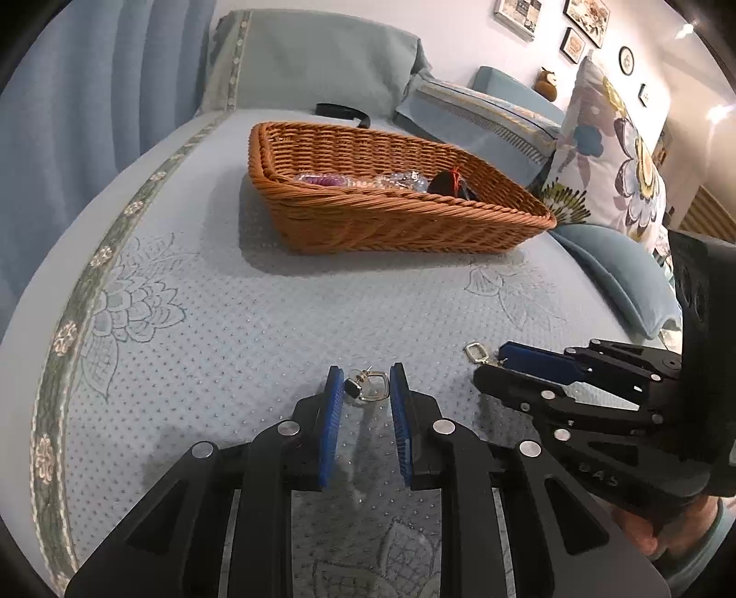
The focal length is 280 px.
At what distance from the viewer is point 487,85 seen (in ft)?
3.20

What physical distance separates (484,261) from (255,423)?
0.780 feet

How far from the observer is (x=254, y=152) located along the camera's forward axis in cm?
16.4

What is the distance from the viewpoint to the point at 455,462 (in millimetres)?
62

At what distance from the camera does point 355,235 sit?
19.0cm

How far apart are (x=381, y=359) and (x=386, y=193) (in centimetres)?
9.6

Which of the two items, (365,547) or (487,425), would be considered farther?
(487,425)

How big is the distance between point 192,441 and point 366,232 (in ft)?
0.54

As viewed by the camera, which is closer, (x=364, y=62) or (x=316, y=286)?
(x=316, y=286)

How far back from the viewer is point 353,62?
76.4cm

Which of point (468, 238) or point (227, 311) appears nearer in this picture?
point (227, 311)

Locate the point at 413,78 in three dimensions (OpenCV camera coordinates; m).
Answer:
(0.183, -0.909, 0.862)

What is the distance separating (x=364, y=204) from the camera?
147 mm

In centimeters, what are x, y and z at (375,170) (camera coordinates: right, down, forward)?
(0.9, -15.9, 31.0)

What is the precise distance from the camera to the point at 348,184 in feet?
0.74

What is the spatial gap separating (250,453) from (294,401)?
0.203 ft

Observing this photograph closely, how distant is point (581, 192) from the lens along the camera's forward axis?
1.225ft

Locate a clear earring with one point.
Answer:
(365, 390)
